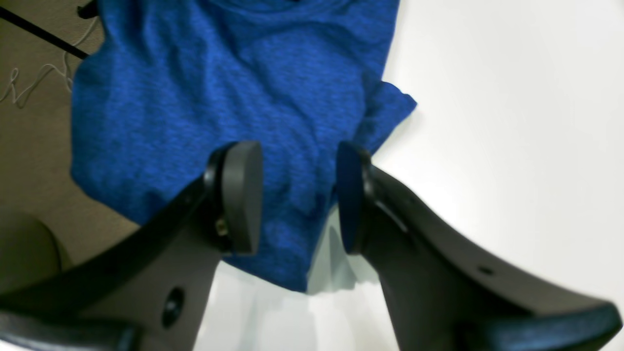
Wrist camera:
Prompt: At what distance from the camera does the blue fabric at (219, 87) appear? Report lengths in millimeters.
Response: The camera is 181 millimeters from the blue fabric at (219, 87).

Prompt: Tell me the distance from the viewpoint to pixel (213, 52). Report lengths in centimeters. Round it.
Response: 18 centimeters from the camera.

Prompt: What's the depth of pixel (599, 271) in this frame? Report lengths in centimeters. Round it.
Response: That's 14 centimeters.

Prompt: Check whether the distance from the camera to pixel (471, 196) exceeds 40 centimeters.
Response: no

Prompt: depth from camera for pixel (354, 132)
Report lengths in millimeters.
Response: 162 millimeters from the camera.

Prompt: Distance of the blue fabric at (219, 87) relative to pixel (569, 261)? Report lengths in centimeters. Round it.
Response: My estimate is 23 centimeters.

